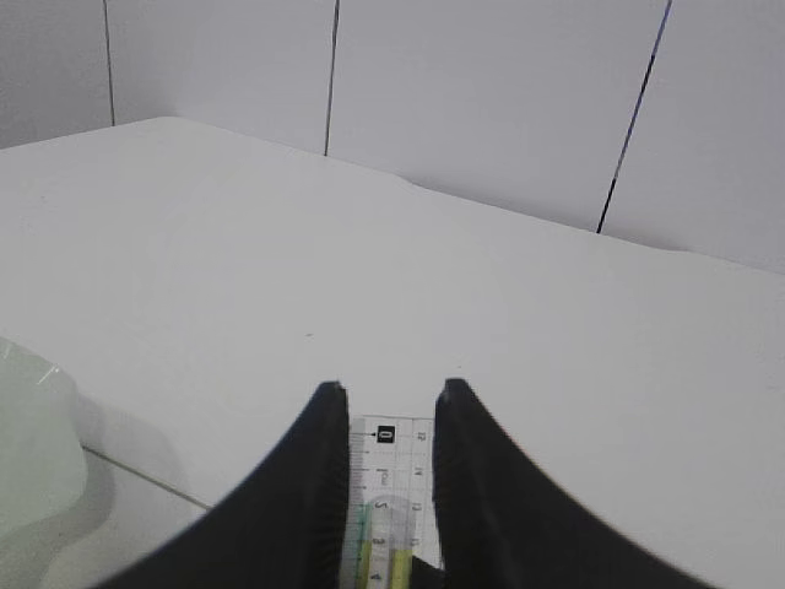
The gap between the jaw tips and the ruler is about 7.3cm.
